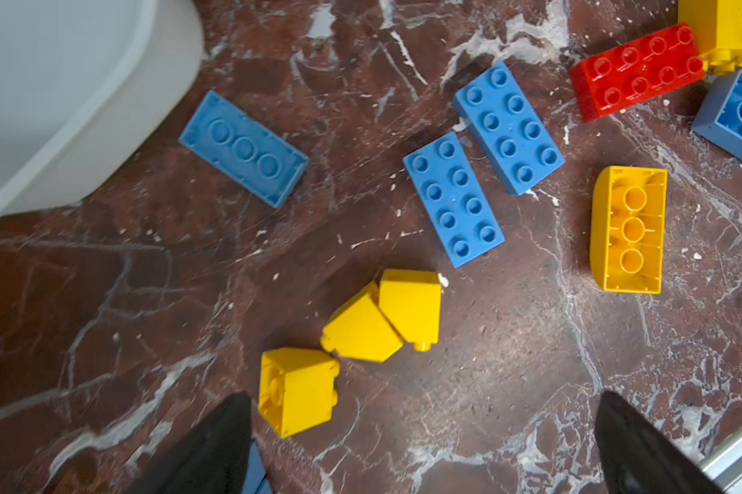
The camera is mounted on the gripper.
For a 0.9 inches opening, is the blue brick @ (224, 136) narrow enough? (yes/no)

No

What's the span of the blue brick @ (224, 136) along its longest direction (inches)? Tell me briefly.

2.6 inches, roughly.

